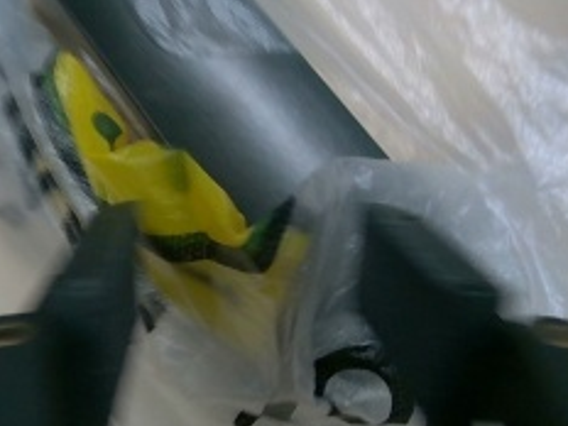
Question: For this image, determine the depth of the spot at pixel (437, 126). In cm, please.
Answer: Close to 21.8 cm.

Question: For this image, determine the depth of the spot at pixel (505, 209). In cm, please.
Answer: Close to 21.2 cm.

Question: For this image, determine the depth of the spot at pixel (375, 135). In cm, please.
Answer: Close to 21.4 cm.

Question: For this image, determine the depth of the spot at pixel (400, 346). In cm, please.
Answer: Close to 9.0 cm.

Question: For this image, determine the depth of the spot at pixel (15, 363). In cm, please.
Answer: Close to 5.7 cm.

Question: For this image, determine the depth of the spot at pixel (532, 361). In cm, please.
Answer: Close to 6.9 cm.

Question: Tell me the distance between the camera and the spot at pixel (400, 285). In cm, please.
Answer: It's about 8.9 cm away.

